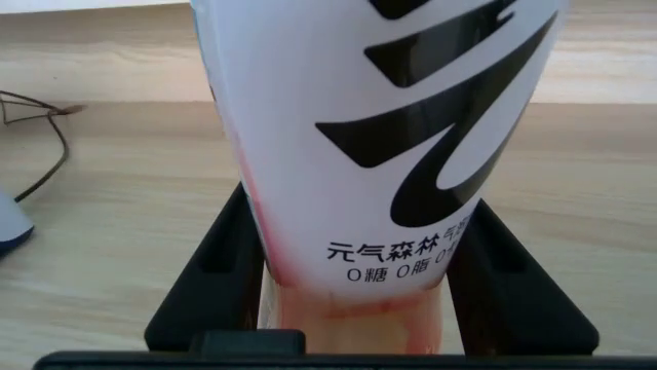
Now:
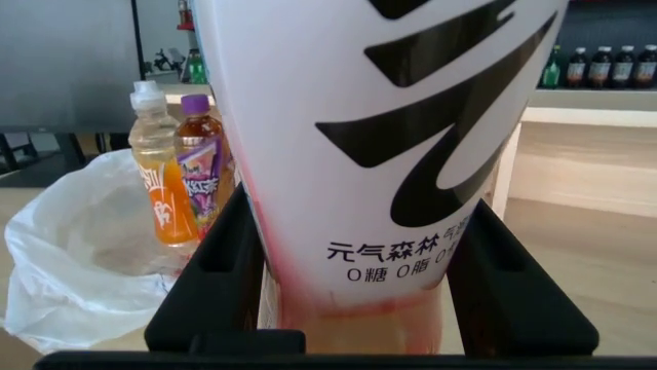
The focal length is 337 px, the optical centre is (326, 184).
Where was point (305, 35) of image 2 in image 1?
moved
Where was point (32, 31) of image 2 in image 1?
out of view
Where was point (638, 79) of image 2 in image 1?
out of view
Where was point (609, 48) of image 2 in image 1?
out of view
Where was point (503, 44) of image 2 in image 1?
on the gripper
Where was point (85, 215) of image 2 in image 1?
out of view
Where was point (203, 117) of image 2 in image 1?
out of view
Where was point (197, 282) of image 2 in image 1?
on the gripper
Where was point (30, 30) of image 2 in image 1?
out of view
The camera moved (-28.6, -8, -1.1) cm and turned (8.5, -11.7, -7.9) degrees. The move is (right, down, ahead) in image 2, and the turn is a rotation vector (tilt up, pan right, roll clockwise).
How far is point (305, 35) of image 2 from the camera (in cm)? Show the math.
Same point in image 1: it moved, so can't triangulate
Estimated depth ~ 4.5 cm
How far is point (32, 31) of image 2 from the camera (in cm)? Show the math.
Same point in image 1: out of view, so can't triangulate
Estimated depth ~ 75.3 cm
